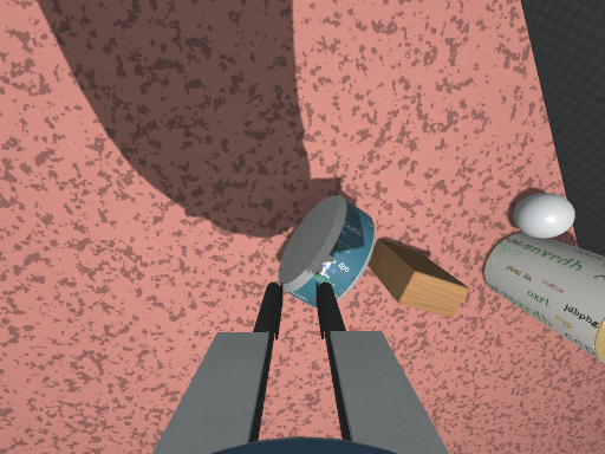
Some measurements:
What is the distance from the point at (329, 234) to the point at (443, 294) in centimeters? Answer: 11
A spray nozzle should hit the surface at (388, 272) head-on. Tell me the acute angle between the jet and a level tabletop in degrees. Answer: 0
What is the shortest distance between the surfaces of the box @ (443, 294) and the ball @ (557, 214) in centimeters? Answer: 9
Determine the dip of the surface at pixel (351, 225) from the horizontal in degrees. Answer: 47
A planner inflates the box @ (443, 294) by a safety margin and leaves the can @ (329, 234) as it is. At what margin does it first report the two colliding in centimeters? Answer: 4
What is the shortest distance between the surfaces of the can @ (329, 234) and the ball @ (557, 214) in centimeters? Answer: 16
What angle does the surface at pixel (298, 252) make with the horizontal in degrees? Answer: 90
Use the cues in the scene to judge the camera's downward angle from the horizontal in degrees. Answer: 71
